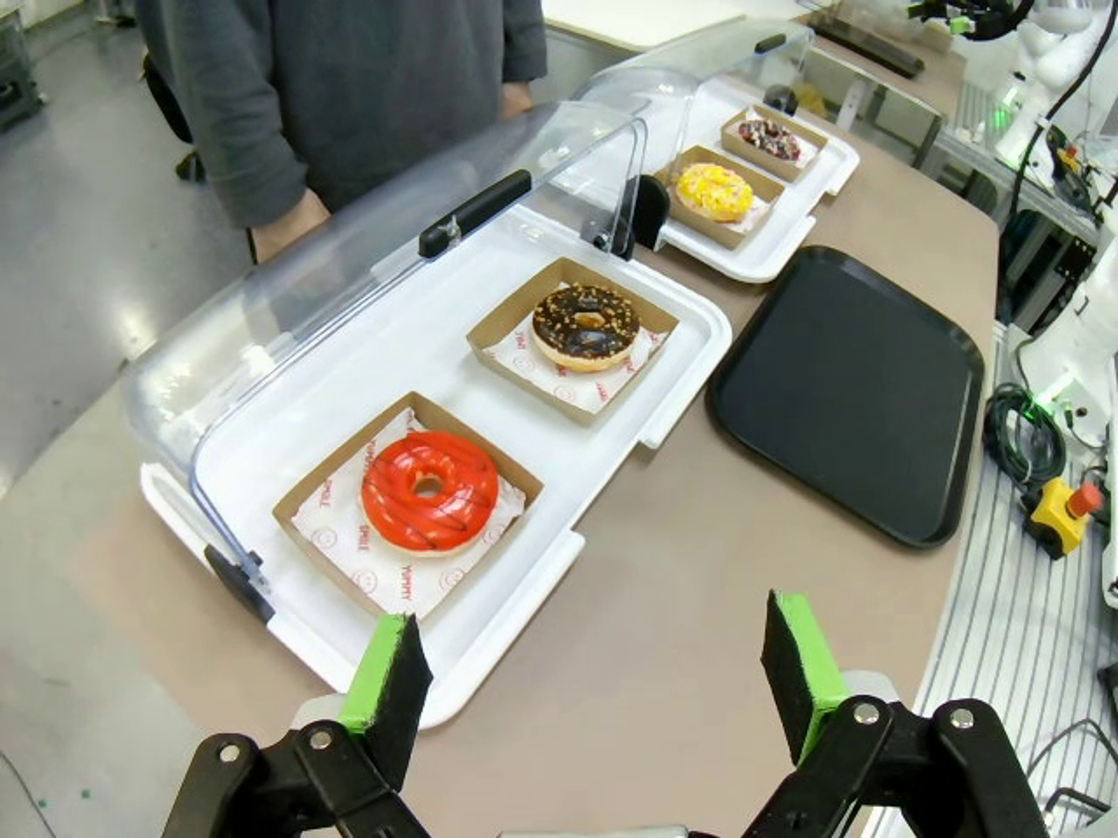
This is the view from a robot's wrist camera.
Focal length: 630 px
width check, the chocolate donut at pixel 584,323 vs 23 cm: is it wider
=> no
